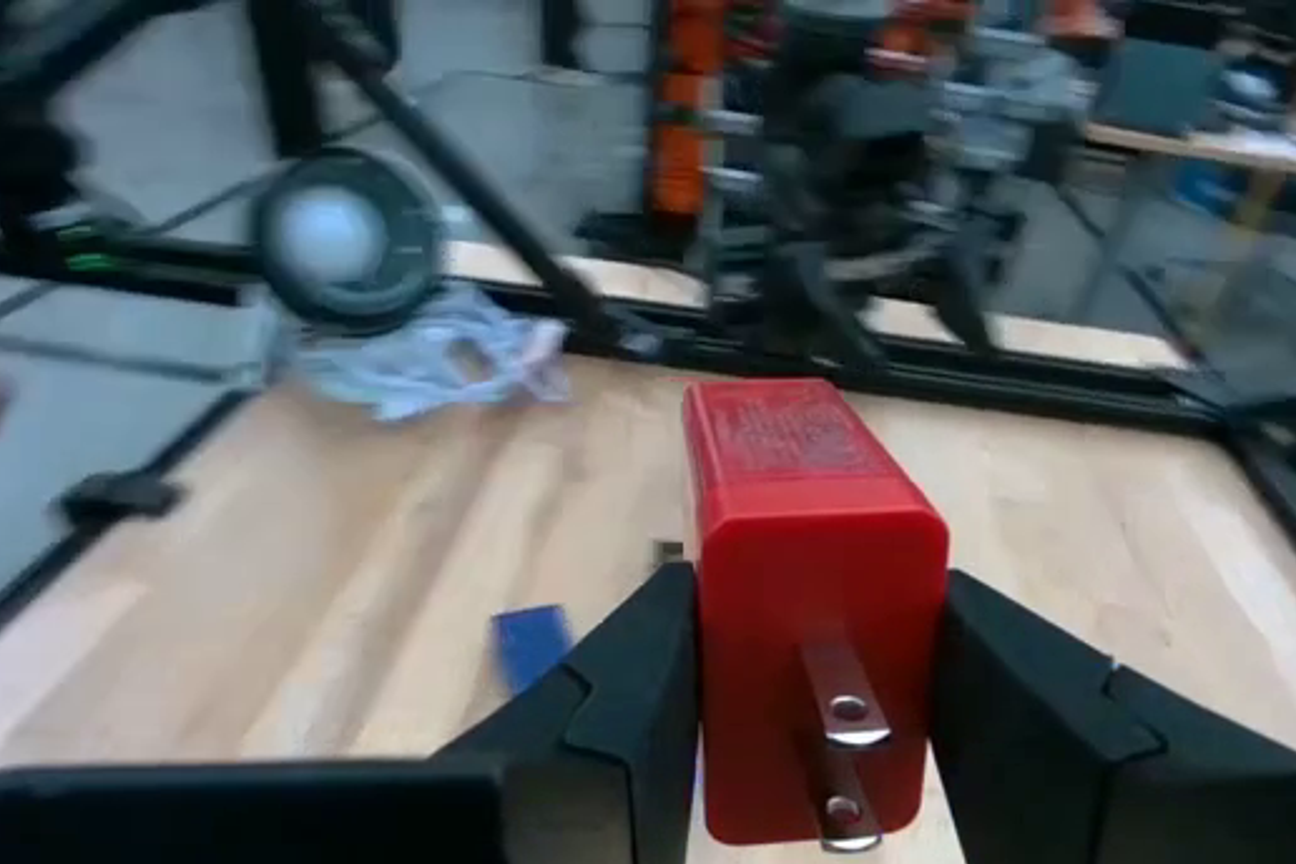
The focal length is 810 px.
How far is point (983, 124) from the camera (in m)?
2.033
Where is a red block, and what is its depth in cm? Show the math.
Location: (820, 528)
Edge pixels: (702, 614), (943, 601)
Apparent span = √((943 - 702)² + (614 - 601)²) = 241 px
True span ≈ 2.7 cm
Depth = focal length × true span / apparent span = 810 × 2.7 / 241 = 9.1 cm
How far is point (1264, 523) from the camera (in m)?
0.560
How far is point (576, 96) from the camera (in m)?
3.760
